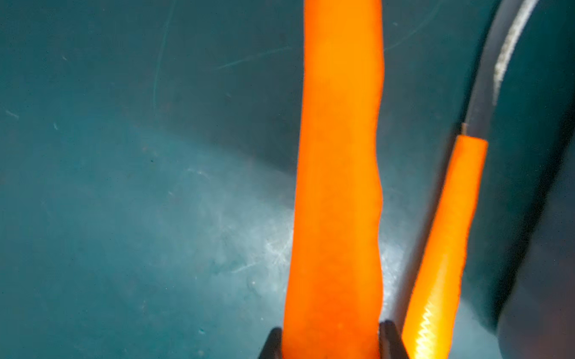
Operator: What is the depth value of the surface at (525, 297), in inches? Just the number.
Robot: 5.2
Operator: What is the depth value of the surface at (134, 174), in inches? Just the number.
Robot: 5.9
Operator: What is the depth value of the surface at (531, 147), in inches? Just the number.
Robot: 5.3
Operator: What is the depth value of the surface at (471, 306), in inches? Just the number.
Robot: 6.4
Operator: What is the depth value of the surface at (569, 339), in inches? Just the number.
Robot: 4.1
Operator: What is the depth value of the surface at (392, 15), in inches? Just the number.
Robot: 4.9
